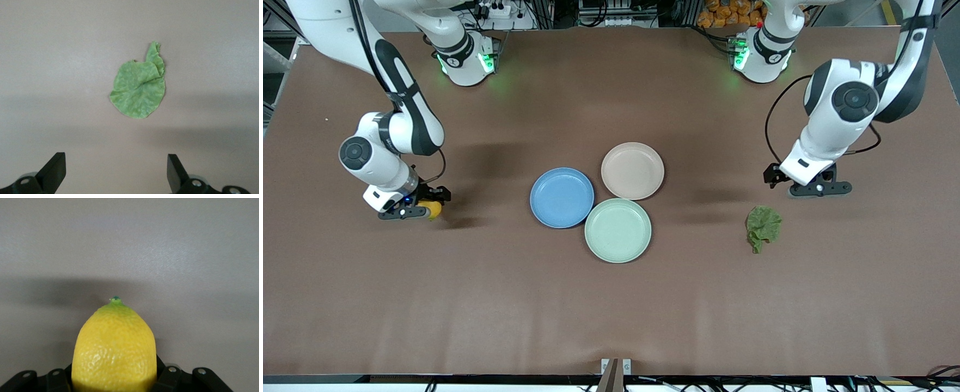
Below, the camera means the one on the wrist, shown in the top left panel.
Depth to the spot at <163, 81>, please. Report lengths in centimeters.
33.5 centimeters
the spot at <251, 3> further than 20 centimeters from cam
yes
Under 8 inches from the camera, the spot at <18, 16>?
no
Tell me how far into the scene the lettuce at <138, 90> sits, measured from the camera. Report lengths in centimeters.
34.4 centimeters
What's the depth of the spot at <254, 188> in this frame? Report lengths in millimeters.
335 millimeters
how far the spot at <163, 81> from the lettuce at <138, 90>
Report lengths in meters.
0.051 meters
